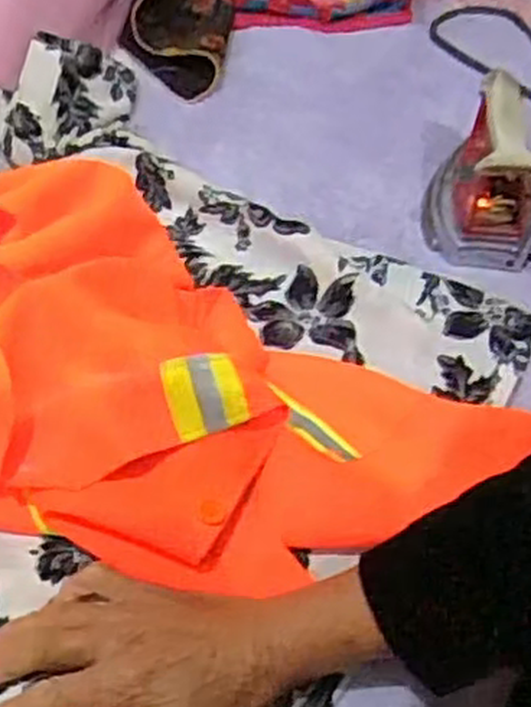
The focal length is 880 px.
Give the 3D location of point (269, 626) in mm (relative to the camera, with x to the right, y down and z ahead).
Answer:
(2, 142, 448)

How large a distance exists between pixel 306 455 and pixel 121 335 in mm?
133

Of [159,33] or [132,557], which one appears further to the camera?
[159,33]

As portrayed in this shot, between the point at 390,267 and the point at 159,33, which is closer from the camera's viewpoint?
the point at 390,267

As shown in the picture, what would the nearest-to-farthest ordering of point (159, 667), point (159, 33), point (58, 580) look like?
point (159, 667) < point (58, 580) < point (159, 33)

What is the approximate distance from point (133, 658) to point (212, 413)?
15.7 centimetres

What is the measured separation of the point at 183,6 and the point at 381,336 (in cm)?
52.2

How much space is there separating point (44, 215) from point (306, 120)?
0.335 m

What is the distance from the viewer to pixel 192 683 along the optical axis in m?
0.428

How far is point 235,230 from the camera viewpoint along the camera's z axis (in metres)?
0.710

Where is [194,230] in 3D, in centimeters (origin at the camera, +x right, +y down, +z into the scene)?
(-5.9, -10.0, 72.7)

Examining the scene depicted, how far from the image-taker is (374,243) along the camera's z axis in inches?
27.77

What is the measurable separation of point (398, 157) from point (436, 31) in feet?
0.752

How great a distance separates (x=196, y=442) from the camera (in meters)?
0.516

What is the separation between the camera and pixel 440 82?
0.865m

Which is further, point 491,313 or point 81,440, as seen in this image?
point 491,313

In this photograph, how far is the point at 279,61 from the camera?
0.934 metres

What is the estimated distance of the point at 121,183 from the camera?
25.59 inches

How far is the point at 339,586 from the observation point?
46.2 cm

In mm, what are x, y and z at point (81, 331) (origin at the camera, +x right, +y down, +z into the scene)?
(-108, -13, 518)

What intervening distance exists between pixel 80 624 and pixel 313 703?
13.0 centimetres

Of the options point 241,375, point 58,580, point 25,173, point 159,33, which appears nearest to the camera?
point 58,580

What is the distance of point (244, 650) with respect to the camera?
438 mm
